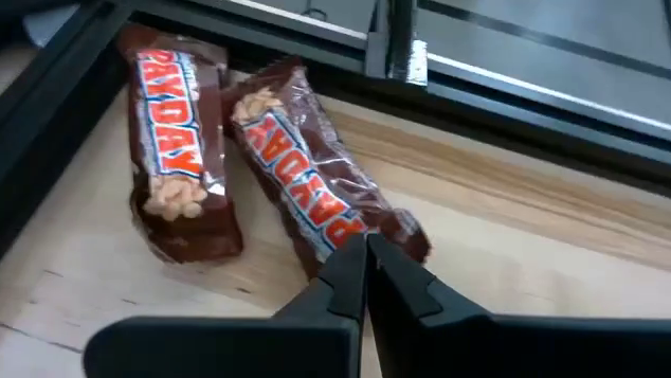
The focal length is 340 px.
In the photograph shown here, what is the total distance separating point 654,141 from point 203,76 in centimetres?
19.3

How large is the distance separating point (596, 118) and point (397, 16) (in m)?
0.099

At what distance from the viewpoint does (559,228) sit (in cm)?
14.5

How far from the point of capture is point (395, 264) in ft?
0.266

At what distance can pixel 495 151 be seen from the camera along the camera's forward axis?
6.22 inches

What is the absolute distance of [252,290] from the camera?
0.120m

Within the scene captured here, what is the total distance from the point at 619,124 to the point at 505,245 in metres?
0.078

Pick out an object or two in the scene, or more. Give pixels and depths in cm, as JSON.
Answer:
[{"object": "black frame rail", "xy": [260, 23], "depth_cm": 14.7}]

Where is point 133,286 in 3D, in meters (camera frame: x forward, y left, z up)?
(0.116, 0.069, -0.033)

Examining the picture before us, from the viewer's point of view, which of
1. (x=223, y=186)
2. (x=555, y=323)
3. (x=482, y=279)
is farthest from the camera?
(x=482, y=279)

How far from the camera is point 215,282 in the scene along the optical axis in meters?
0.120

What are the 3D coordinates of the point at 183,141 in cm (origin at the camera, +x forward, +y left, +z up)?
(11.1, 4.9, 1.5)

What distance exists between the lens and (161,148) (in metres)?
0.108

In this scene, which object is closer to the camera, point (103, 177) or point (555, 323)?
point (555, 323)

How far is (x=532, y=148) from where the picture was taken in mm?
159

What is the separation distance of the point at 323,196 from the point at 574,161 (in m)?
0.126

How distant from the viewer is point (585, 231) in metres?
0.147

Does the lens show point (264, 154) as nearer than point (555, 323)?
No
